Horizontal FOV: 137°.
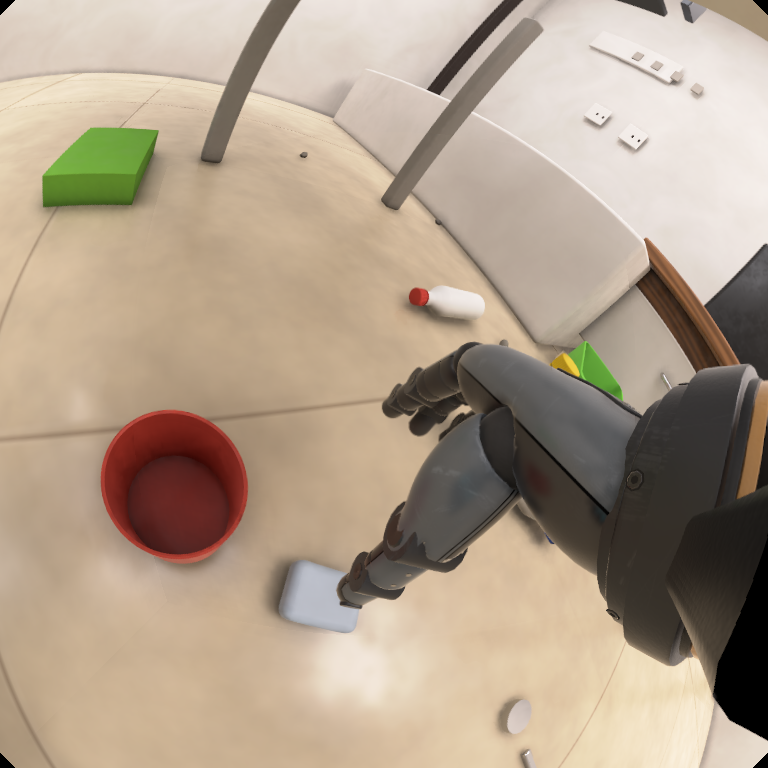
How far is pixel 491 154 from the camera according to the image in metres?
0.813

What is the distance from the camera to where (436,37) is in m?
1.221

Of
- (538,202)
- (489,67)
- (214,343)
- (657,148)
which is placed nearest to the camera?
(214,343)

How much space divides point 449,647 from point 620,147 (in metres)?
2.088

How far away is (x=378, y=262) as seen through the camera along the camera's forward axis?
58.4cm

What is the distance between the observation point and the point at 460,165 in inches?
35.81

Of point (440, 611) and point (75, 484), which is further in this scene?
point (440, 611)

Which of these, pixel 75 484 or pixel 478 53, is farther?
pixel 478 53

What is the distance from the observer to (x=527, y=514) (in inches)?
14.85

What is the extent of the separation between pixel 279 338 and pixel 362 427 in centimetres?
13.7

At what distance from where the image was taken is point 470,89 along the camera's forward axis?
1.796 ft

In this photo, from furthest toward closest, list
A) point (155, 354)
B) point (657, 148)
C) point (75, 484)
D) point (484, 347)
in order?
point (657, 148) → point (155, 354) → point (75, 484) → point (484, 347)

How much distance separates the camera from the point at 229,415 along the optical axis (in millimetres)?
266

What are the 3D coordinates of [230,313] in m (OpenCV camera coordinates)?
(-0.174, -0.080, 0.329)

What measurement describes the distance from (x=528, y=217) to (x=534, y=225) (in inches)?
1.29

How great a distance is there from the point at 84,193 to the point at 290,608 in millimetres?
575

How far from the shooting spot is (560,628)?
30.6cm

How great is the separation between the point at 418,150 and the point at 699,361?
3.280 feet

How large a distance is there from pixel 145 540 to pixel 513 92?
264.7 centimetres

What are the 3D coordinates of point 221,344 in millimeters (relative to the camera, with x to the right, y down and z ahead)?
(-168, -41, 301)

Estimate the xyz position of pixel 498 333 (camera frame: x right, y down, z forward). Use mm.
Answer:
(264, -116, 701)

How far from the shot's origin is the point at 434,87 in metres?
1.457

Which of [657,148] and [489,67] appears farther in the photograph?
[657,148]
